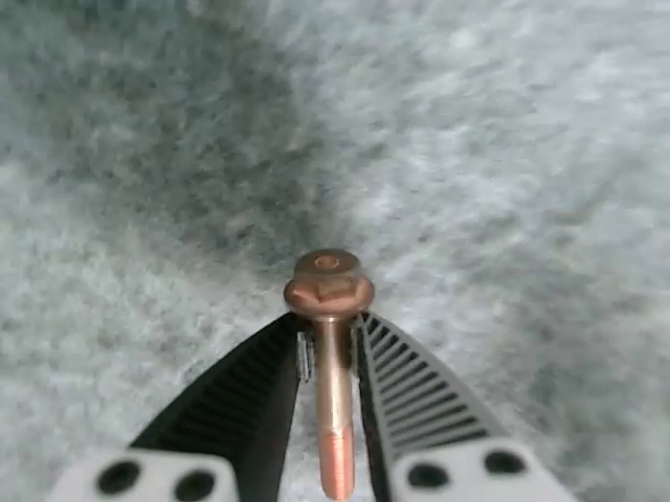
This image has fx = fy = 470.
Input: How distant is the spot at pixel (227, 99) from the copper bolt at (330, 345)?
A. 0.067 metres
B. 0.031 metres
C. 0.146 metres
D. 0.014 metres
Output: A.
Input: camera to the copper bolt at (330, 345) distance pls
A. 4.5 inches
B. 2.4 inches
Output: A.
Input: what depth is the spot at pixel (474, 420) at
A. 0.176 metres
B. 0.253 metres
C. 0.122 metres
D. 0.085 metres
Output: D.
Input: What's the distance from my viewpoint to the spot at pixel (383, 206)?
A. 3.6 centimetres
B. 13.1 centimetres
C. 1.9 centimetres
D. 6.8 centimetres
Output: B.
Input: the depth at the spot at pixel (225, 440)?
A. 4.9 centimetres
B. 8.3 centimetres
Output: B.
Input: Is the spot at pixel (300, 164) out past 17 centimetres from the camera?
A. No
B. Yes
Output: A.
